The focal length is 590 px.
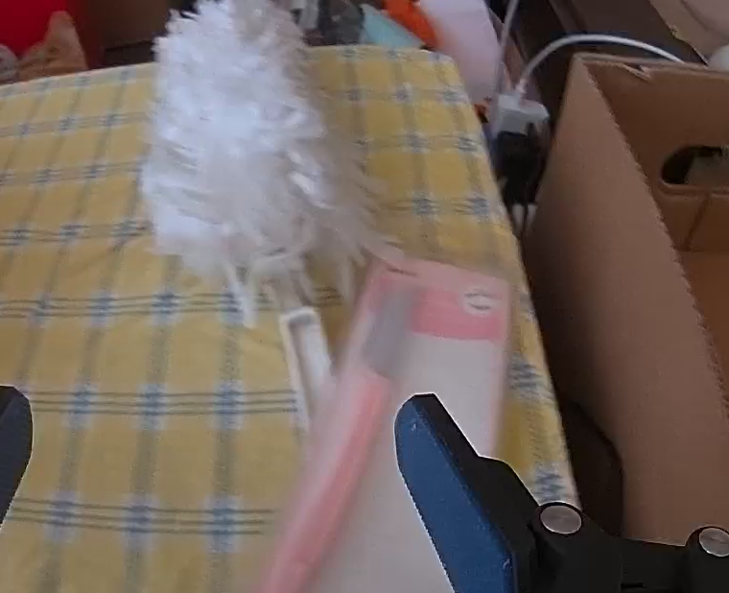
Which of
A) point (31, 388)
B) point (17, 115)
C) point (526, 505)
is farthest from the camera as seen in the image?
point (17, 115)

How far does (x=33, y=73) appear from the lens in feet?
1.937

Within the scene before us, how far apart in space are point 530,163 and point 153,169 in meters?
0.347

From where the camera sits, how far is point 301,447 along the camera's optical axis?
0.209 meters

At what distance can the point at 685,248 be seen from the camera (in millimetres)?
372

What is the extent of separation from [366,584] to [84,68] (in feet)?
2.166

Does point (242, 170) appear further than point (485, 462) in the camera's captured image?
Yes

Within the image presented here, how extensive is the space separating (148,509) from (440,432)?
0.435 ft

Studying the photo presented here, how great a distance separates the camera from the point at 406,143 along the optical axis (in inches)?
12.05

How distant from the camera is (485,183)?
0.293 metres

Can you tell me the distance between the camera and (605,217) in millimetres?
244

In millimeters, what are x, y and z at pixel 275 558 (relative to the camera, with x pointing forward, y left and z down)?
(159, 22, 77)

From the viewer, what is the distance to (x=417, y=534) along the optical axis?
17.0cm

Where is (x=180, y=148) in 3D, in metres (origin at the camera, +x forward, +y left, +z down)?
(0.209, 0.068, -0.056)

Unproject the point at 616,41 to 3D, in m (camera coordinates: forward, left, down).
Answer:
(0.431, -0.223, -0.199)

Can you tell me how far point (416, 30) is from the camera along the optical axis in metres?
0.666

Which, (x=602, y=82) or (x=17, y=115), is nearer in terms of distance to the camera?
(x=602, y=82)

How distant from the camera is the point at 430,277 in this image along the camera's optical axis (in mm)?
247

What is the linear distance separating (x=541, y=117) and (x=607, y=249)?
1.028 feet

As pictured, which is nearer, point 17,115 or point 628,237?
point 628,237

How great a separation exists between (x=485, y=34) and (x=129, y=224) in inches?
22.88

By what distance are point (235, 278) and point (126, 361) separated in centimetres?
6.1

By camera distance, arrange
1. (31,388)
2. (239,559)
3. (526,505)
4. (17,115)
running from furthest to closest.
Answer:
1. (17,115)
2. (31,388)
3. (239,559)
4. (526,505)
